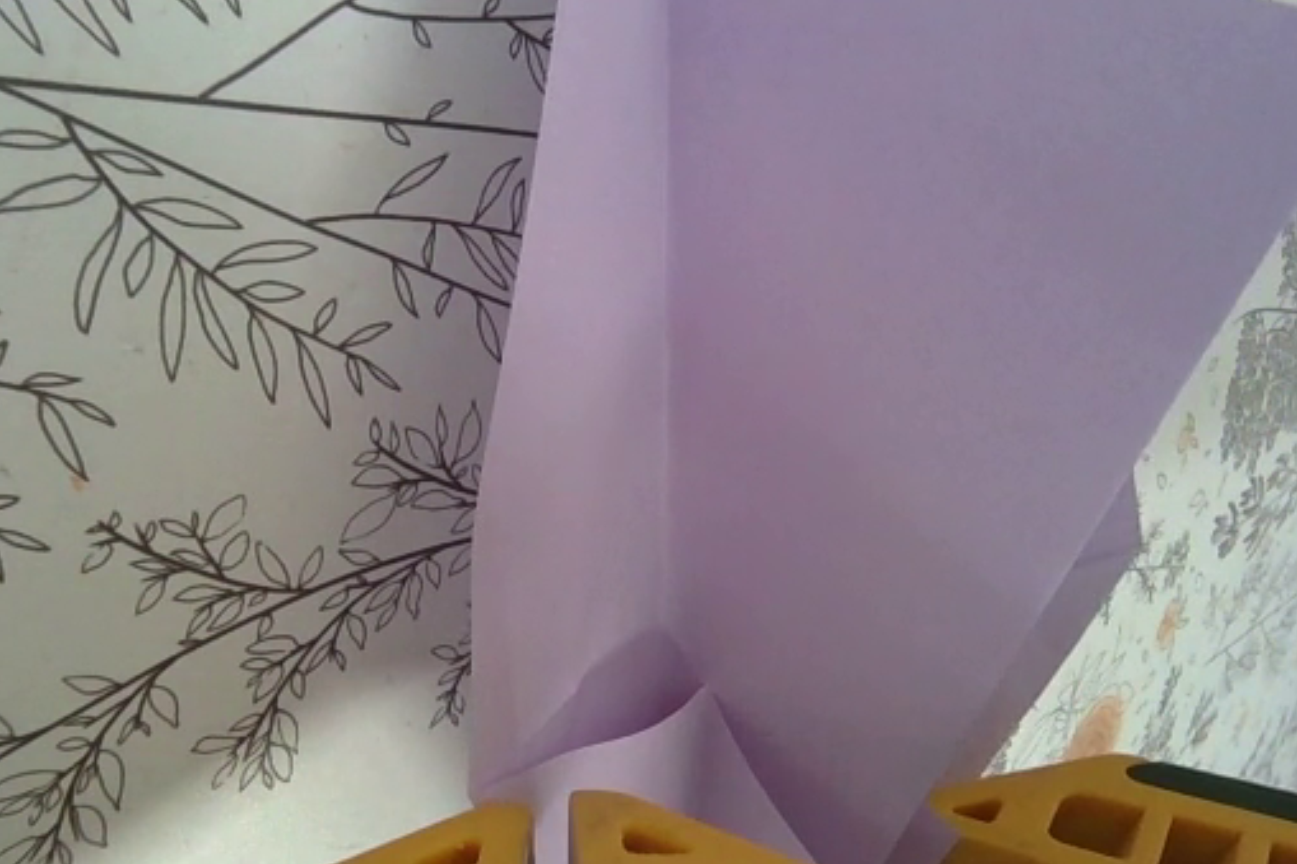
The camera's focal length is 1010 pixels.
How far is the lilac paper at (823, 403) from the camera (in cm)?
10.2
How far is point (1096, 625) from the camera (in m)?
0.257
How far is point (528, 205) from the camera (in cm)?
10.6
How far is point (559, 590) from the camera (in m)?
0.112
